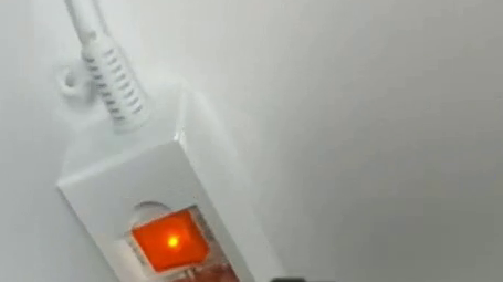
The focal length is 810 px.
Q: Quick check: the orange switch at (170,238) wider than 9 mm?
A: Yep
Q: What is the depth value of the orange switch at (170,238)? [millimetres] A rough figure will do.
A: 272
